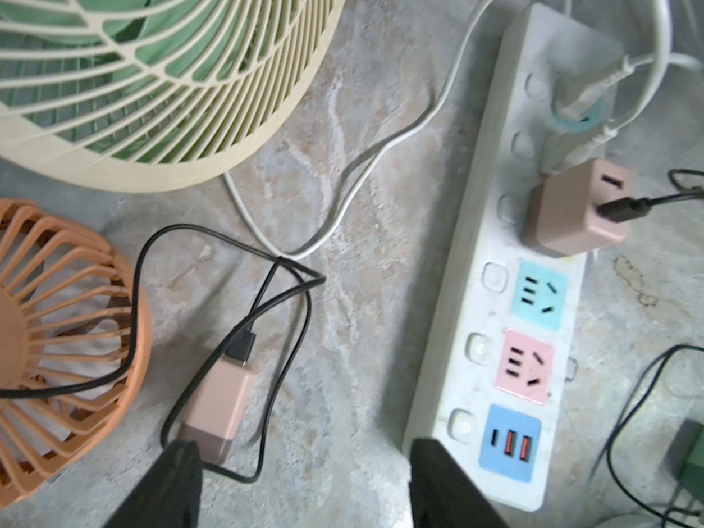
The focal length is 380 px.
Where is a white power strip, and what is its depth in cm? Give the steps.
Pixel: (492, 374)
Endpoints: (452, 240), (583, 268)
Apparent size = √((583 − 452)² + (268 − 240)²) = 134 px
True size ≈ 8.1 cm
Distance = focal length × true size / apparent size = 380 × 8.1 / 134 = 23.0 cm
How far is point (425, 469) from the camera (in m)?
0.08
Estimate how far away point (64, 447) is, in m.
0.16
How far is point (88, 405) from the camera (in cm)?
16.7
